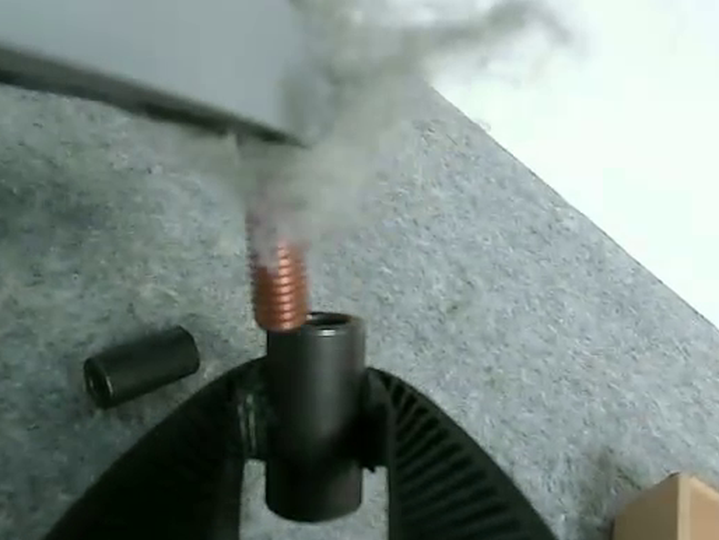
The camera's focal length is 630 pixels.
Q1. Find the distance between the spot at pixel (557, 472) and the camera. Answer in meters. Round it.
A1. 0.27

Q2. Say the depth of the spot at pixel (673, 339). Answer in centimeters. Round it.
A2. 39

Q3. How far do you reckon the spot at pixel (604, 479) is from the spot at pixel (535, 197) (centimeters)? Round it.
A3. 21

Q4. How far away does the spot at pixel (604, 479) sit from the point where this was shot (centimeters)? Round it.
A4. 28

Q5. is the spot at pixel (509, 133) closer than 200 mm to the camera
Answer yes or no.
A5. No.

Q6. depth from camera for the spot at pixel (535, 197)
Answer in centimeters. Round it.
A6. 43

